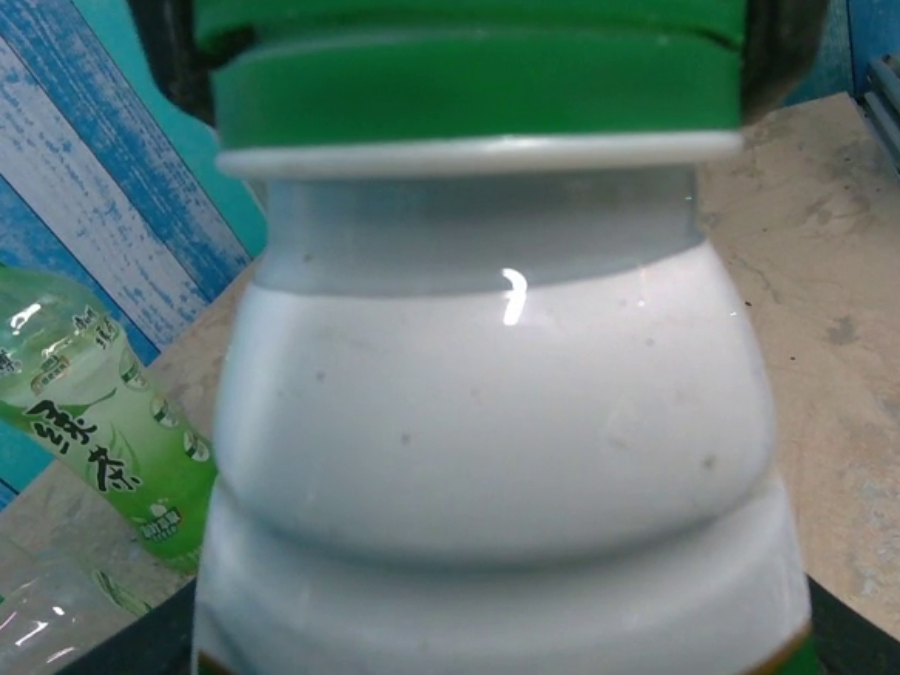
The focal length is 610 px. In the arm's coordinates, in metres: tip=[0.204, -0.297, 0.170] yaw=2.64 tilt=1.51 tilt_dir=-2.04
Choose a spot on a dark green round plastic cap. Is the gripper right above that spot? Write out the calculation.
Dark green round plastic cap: at (382, 37)
Spot straight below the gripper: (500, 514)
Offset right in the image ≈ 0.017 m (measured parallel to the ground, though from here the point appears left of the landing spot)
Offset up in the image ≈ -0.003 m
Image right, in the arm's axes = (cos(yaw), sin(yaw)) = (cos(2.64), sin(2.64)) = (-0.877, 0.481)
Image up, in the arm's axes = (-sin(yaw), cos(yaw)) = (-0.481, -0.877)
Move = offset right × image right + offset up × image up = 0.017 × (-0.877, 0.481) + (-0.003) × (-0.481, -0.877) = (-0.013, 0.011) m
Goal = tip + move = (0.204, -0.297) + (-0.013, 0.011) = (0.191, -0.286) m
Length of the move = √((-0.013)² + 0.011²) = 0.017 m
Lined up (within 0.02 m)? 0.017 < 0.02, so yes
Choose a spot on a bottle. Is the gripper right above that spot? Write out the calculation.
Bottle: at (77, 390)
Spot straight below the gripper: (500, 514)
Offset right in the image ≈ -0.229 m
Offset up in the image ≈ 0.160 m
Image right, in the arm's axes = (cos(yaw), sin(yaw)) = (cos(2.64), sin(2.64)) = (-0.877, 0.481)
Image up, in the arm's axes = (-sin(yaw), cos(yaw)) = (-0.481, -0.877)
Move = offset right × image right + offset up × image up = -0.229 × (-0.877, 0.481) + 0.160 × (-0.481, -0.877) = (0.124, -0.250) m
Goal = tip + move = (0.204, -0.297) + (0.124, -0.250) = (0.328, -0.547) m
Length of the move = √(0.124² + (-0.250)²) = 0.279 m
Lined up (within 0.02 m)? 0.279 ≥ 0.02, so no
